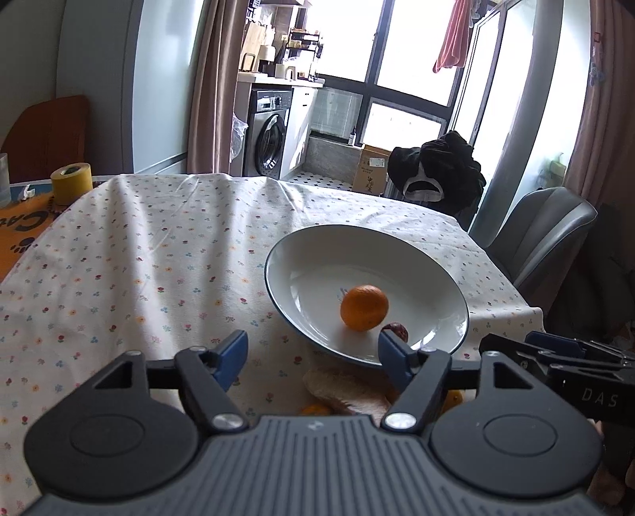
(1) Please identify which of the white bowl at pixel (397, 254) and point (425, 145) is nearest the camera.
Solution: the white bowl at pixel (397, 254)
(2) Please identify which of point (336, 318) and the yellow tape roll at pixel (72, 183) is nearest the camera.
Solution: point (336, 318)
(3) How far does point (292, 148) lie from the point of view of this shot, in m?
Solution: approx. 2.375 metres
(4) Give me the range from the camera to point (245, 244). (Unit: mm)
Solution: approx. 358 millimetres
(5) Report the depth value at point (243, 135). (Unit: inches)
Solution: approx. 60.1 inches
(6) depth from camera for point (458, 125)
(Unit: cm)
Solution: approx. 209.4 centimetres
